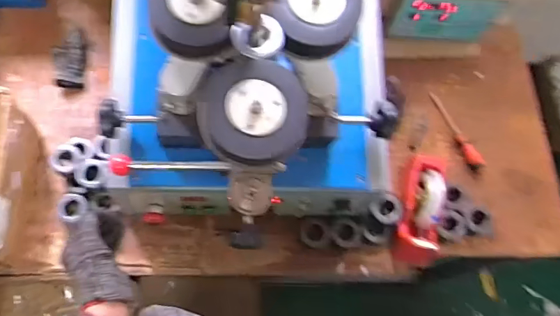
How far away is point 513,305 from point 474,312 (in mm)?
142

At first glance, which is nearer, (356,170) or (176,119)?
(176,119)

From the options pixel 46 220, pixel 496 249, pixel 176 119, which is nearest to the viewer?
pixel 176 119

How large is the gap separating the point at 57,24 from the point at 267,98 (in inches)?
30.38

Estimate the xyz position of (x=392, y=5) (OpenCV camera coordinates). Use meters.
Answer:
(0.251, -0.345, 1.077)

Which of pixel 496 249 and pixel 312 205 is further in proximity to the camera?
pixel 496 249

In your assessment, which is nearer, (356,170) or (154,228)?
(356,170)

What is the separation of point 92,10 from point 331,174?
76.5cm

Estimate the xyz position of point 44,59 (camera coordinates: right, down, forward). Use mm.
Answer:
(-590, -246, 1079)

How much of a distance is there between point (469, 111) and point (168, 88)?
2.588 ft

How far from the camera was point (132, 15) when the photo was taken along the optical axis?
2.675 ft

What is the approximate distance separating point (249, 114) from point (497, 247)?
0.683 meters

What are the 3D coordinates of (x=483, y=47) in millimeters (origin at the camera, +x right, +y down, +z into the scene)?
(451, -249, 1089)

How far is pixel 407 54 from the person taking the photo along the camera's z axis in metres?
1.073

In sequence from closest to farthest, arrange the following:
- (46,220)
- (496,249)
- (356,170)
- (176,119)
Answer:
(176,119)
(356,170)
(46,220)
(496,249)

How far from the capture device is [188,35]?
605mm

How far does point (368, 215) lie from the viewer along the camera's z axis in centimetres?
92.8

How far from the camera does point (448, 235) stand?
0.989 m

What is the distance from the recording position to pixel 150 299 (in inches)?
55.31

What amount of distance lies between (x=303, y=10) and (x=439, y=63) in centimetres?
57.7

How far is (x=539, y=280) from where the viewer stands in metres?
1.395

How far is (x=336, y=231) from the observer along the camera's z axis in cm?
91.8

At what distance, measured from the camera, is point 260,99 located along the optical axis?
0.574 m
